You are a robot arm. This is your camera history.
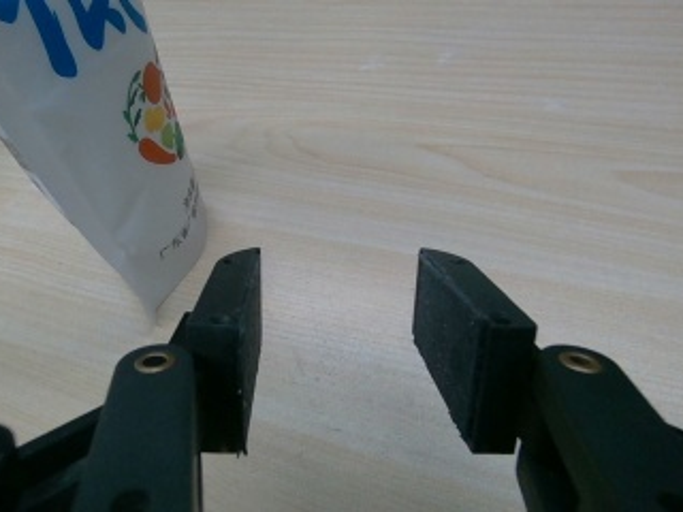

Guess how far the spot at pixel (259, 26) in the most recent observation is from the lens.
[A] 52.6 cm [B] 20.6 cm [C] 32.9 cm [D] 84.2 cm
[C] 32.9 cm
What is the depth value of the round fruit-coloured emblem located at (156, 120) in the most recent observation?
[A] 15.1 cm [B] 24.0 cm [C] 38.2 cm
[A] 15.1 cm
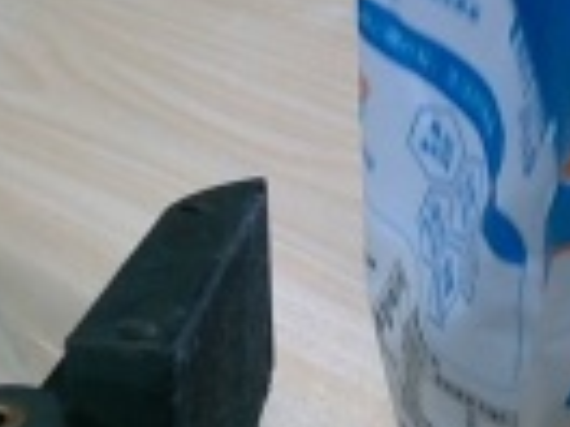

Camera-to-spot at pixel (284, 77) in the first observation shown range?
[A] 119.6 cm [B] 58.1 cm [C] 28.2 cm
[C] 28.2 cm
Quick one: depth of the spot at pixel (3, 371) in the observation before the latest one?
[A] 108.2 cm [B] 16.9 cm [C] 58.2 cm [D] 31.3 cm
[B] 16.9 cm
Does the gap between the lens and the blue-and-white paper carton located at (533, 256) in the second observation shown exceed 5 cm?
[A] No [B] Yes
[B] Yes
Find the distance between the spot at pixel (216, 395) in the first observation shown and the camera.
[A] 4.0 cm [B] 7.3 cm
[B] 7.3 cm
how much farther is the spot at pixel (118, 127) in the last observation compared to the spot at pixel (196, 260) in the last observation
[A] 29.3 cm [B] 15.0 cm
[A] 29.3 cm
